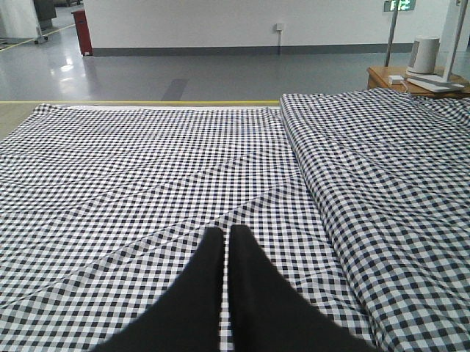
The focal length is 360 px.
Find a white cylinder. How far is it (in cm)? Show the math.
Pixel: (424, 50)
Opposite edges: (419, 73), (427, 36)
Size in pixels = √((427 − 419)² + (73 − 36)²) = 38 px
Actual size ≈ 18.2 cm
Depth = focal length × actual size ÷ size in pixels = 360 × 18.2 ÷ 38 = 172.4 cm
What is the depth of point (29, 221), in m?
0.879
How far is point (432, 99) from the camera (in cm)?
146.0
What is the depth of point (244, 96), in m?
3.330
